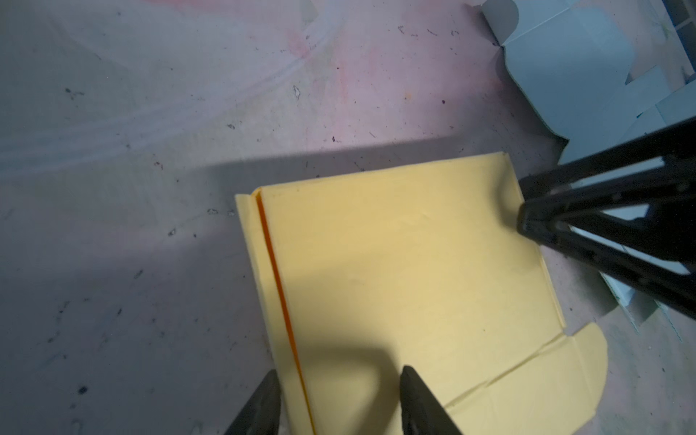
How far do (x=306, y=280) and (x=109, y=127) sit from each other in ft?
0.423

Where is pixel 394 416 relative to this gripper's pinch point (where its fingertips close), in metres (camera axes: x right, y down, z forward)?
(0.023, 0.014, 0.000)

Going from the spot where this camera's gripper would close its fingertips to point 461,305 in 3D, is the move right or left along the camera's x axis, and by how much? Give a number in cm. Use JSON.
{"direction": "right", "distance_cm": 5.8}

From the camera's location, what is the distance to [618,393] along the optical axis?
20.1 centimetres

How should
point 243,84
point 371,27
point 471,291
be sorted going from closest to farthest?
1. point 471,291
2. point 243,84
3. point 371,27

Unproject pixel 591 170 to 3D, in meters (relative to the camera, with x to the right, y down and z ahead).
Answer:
(0.135, -0.034, 0.130)

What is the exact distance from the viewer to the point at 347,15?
0.598 ft

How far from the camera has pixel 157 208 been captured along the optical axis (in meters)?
0.124

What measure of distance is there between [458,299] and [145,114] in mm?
183

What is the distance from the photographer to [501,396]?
11.4cm

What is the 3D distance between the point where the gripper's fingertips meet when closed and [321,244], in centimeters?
4.9

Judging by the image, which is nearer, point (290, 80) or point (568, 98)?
point (290, 80)

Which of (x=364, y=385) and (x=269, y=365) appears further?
(x=269, y=365)

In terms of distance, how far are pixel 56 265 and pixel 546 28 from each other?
1.405 ft

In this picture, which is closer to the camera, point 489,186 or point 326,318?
point 326,318

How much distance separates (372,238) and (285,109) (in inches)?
4.04

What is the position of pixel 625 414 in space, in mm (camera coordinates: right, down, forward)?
(237, 135, 200)

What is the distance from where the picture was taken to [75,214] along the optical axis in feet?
0.375

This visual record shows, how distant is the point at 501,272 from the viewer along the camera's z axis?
0.415 feet

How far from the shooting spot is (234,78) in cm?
14.8

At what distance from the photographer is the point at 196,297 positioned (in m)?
0.123

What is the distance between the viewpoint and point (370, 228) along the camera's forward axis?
0.347ft

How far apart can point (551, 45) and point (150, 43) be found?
352 mm

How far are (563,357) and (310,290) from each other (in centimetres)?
14.7

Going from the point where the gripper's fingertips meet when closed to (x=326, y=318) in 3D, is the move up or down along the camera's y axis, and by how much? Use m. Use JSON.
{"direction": "up", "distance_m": 0.022}

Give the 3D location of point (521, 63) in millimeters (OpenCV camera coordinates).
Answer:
(172, -153, 229)

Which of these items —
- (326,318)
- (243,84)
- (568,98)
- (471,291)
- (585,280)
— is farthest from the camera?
(568,98)
